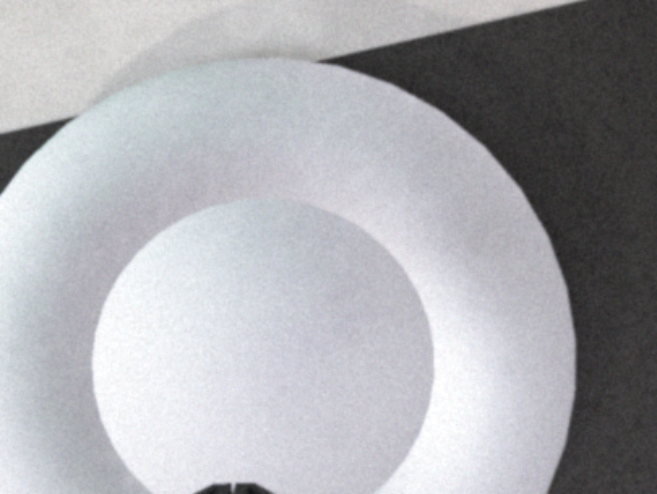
[INFO] distance camera to the point at <47, 205>: 22.5 centimetres.
[INFO] lens-to-plate seen at <266, 322> distance: 24.4 centimetres.
[INFO] depth reading for the point at <508, 161>: 24.9 centimetres.
[INFO] the point at <553, 455> depth value: 24.5 centimetres.
[INFO] the point at <211, 186> distance to camera: 23.5 centimetres.
